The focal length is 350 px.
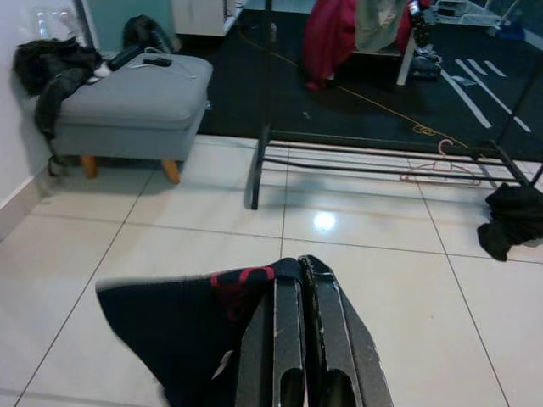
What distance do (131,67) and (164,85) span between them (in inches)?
7.69

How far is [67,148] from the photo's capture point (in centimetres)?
111.7

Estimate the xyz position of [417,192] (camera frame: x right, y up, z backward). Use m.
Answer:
(0.539, 0.045, -1.313)

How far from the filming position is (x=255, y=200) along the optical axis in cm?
117.1

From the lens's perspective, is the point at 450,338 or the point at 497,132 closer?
the point at 450,338

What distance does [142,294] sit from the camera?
10.8 cm

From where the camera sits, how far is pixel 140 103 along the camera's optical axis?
1.022m

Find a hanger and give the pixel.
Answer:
(441, 170)

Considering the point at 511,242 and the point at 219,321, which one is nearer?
the point at 219,321

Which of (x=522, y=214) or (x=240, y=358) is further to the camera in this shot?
(x=522, y=214)

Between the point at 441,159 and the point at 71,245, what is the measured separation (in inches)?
54.91

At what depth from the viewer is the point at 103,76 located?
1139 millimetres

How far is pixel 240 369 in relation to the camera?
2.67 inches

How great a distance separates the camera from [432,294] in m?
0.959

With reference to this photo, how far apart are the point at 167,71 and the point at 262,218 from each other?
62.0 centimetres

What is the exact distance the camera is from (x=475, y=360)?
0.836 meters

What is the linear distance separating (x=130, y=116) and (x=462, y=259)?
3.627 ft

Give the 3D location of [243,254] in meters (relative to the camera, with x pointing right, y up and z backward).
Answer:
(-0.100, -0.152, -1.028)
